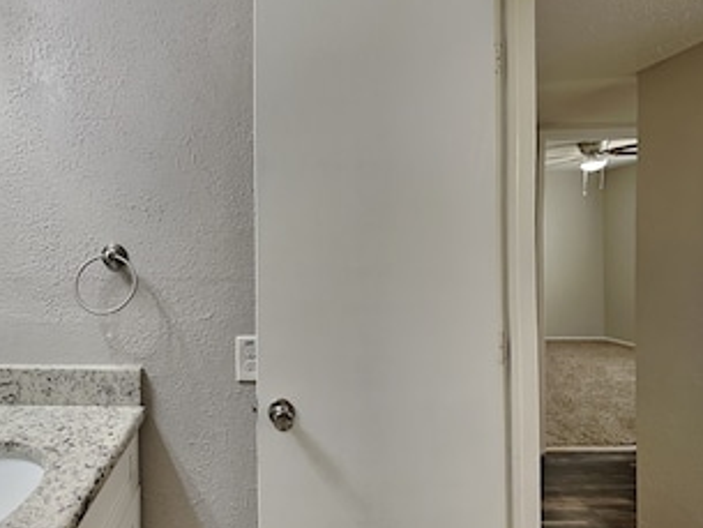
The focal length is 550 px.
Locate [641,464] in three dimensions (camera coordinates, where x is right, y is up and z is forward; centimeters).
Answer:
(126, -93, 283)

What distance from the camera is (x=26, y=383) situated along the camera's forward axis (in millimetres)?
1413

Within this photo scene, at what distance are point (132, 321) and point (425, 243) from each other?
2.73 feet

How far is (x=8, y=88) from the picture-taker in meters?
1.43

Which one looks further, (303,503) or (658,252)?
(658,252)

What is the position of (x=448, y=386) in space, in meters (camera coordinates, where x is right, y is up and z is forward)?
(0.21, -0.31, 1.45)

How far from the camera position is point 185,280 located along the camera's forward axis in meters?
1.52

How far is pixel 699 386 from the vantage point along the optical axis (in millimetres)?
2531

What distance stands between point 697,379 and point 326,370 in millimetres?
1836

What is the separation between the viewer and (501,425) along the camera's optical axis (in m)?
1.48

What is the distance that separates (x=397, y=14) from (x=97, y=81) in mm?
834

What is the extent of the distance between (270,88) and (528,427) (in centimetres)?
109

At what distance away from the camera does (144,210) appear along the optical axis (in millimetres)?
1500

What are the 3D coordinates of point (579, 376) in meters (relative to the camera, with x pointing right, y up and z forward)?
(1.84, -0.98, 5.19)

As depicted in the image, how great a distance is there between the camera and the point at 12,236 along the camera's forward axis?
4.70ft

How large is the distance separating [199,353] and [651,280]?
7.05ft

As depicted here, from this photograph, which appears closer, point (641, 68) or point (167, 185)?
point (167, 185)

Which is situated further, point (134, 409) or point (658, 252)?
point (658, 252)

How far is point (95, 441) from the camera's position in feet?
3.86

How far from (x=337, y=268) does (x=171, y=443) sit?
0.69 meters

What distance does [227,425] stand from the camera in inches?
60.2
